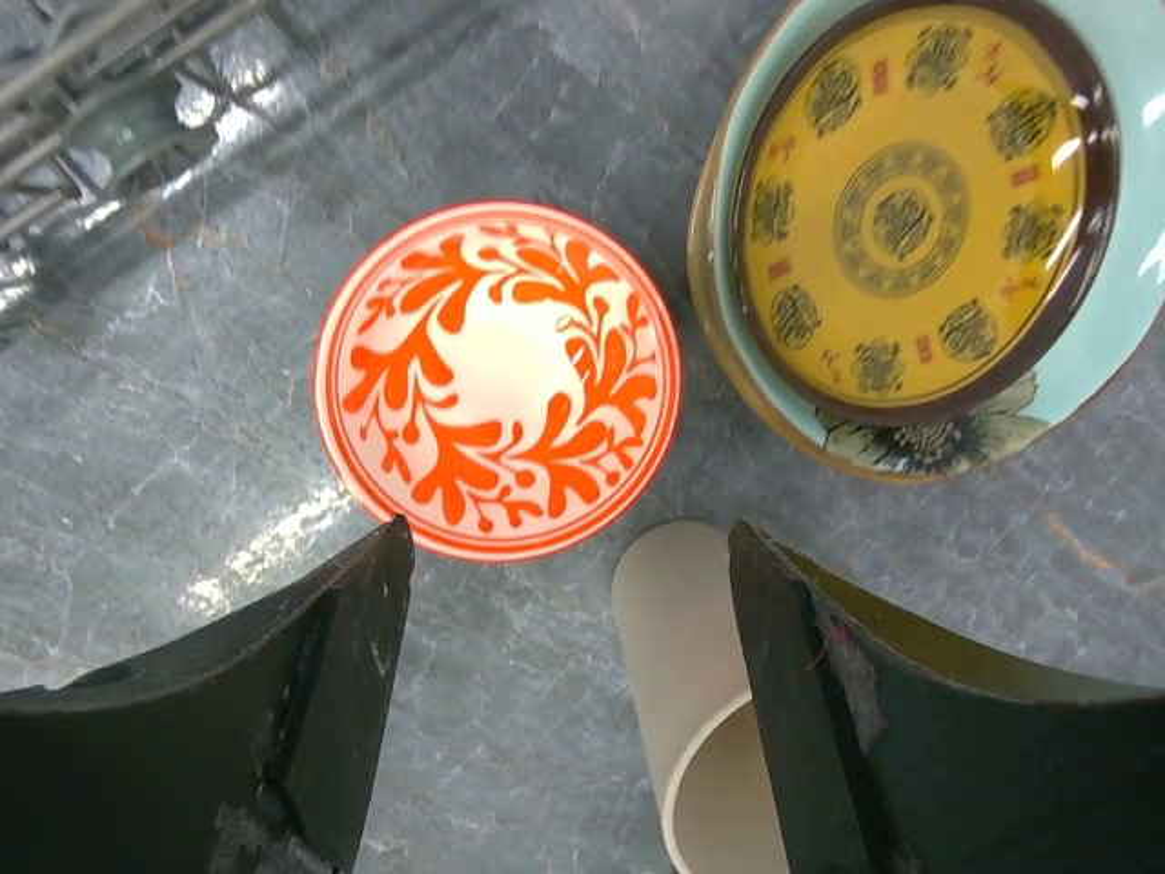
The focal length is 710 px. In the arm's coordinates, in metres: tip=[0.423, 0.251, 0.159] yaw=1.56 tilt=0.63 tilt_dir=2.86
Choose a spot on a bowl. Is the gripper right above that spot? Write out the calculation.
Bowl: pixel (496, 381)
Where the gripper would land: (508, 409)
Gap right in the picture ≈ -0.004 m
Gap up in the picture ≈ 0.011 m
Picture right, in the arm's axes = (cos(yaw), sin(yaw)) = (cos(1.56), sin(1.56)) = (0.011, 1.000)
Picture up, in the arm's axes = (-sin(yaw), cos(yaw)) = (-1.000, 0.011)
Move = gap right × picture right + gap up × picture up = -0.004 × (0.011, 1.000) + 0.011 × (-1.000, 0.011) = (-0.011, -0.004) m
Target = tip + move = (0.423, 0.251) + (-0.011, -0.004) = (0.412, 0.247) m
Distance to move = √((-0.011)² + (-0.004)²) = 0.012 m
Lined up (within 0.02 m)? 0.012 < 0.02, so yes
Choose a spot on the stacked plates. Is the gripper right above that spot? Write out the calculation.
Stacked plates: pixel (911, 219)
Where the gripper would land: (508, 409)
Gap right in the picture ≈ 0.150 m
Gap up in the picture ≈ 0.069 m
Picture right, in the arm's axes = (cos(yaw), sin(yaw)) = (cos(1.56), sin(1.56)) = (0.011, 1.000)
Picture up, in the arm's axes = (-sin(yaw), cos(yaw)) = (-1.000, 0.011)
Move = gap right × picture right + gap up × picture up = 0.150 × (0.011, 1.000) + 0.069 × (-1.000, 0.011) = (-0.067, 0.151) m
Target = tip + move = (0.423, 0.251) + (-0.067, 0.151) = (0.356, 0.402) m
Distance to move = √((-0.067)² + 0.151²) = 0.165 m
Lined up (within 0.02 m)? 0.165 ≥ 0.02, so no
